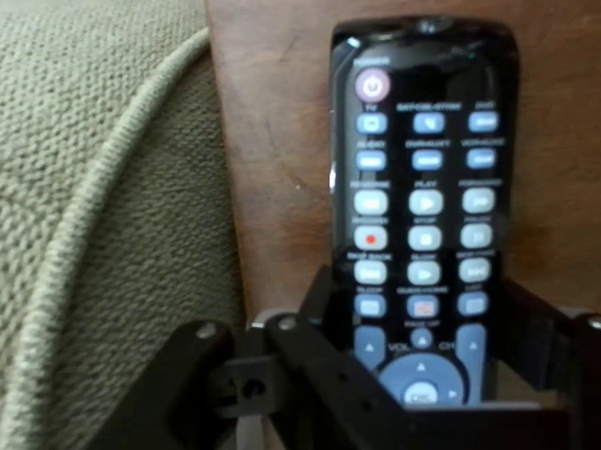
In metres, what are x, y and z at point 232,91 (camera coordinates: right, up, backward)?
(-0.025, 0.049, -0.187)

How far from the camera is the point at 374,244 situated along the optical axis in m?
0.135

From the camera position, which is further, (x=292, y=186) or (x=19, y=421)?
(x=292, y=186)

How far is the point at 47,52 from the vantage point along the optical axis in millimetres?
174

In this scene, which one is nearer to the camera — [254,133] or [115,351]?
[115,351]

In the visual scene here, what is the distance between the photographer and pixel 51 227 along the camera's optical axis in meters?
0.139

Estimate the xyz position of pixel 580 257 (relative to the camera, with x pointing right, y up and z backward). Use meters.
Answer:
(0.101, -0.012, -0.181)

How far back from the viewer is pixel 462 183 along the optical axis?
13.2cm

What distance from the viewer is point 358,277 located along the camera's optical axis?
13.8 cm

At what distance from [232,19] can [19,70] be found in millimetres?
71

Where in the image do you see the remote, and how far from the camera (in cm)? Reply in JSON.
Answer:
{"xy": [425, 181], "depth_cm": 13.1}

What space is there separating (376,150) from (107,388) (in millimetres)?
100

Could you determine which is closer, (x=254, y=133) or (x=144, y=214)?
(x=144, y=214)

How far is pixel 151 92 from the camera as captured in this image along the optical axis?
181 millimetres

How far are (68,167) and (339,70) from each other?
8.3 centimetres

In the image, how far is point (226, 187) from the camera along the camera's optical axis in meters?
0.208

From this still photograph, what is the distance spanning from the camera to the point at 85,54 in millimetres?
181

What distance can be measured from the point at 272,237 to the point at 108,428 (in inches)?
4.54
